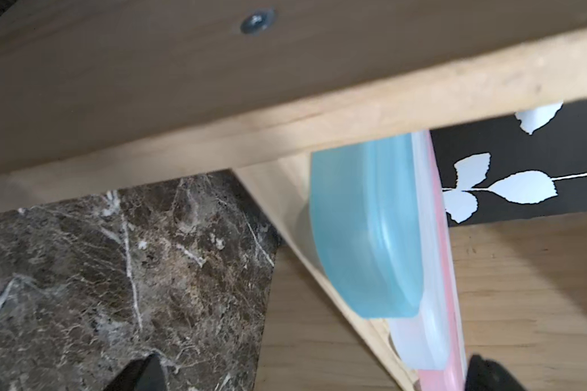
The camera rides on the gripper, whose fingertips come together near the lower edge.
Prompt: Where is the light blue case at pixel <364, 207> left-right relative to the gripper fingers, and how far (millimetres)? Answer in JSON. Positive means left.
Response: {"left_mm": -12}

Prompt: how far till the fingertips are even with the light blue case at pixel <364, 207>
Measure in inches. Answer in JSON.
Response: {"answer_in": 1.1}

